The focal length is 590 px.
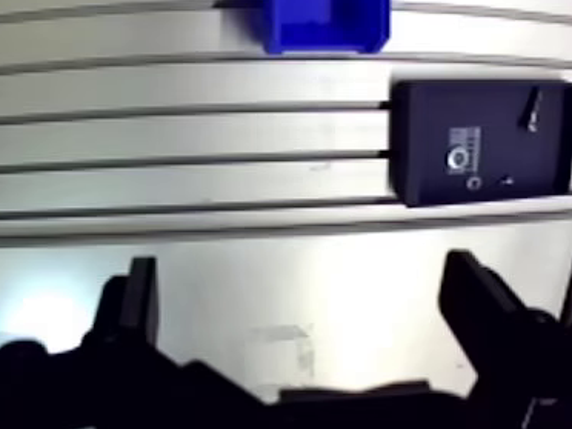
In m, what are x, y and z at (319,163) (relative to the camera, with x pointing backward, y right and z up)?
(-0.591, 0.033, 0.050)

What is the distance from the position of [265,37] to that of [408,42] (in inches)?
5.96

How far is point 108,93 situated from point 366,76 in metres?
0.25

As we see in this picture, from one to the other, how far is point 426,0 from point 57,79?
36.7cm

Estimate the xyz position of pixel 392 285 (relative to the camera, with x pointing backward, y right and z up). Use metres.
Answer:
(-0.647, 0.119, -0.078)

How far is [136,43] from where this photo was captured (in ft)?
1.70

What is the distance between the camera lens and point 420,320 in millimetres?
671

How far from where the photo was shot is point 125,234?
0.58 m

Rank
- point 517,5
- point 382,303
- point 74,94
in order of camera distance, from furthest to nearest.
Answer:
point 382,303 → point 517,5 → point 74,94

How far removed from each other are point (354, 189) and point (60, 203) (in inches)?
11.76

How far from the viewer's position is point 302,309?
2.087 ft

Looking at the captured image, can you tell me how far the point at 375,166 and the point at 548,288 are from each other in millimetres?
291

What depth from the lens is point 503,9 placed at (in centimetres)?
56.9

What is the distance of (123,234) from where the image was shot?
582 millimetres

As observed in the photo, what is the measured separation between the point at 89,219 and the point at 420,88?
352 mm

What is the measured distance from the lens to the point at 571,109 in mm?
597

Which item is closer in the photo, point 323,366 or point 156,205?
point 156,205

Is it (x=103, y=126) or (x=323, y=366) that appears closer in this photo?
(x=103, y=126)

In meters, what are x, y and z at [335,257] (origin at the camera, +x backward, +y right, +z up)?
(-0.621, 0.053, -0.045)

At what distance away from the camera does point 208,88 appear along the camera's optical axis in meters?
0.55

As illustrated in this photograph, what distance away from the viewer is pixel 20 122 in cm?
52.7

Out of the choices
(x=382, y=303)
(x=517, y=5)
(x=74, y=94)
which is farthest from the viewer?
(x=382, y=303)

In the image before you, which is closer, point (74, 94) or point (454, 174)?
point (74, 94)
